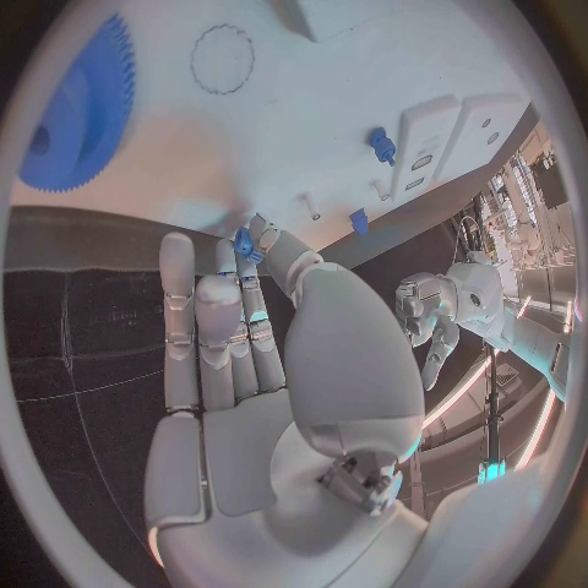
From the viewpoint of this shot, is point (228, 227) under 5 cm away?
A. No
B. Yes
A
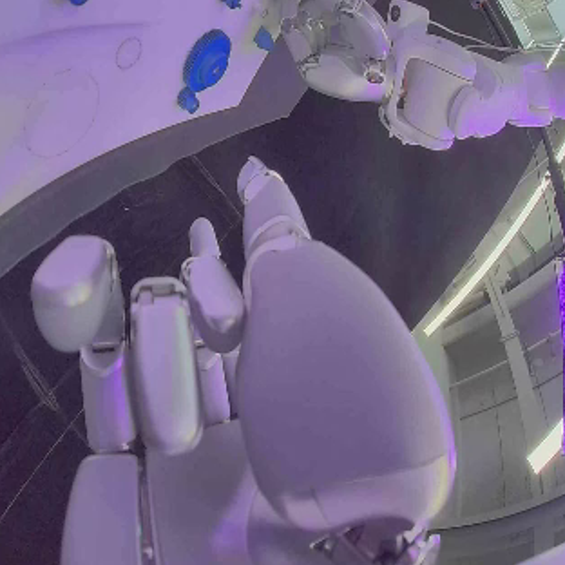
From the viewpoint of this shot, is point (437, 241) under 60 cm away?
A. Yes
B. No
B
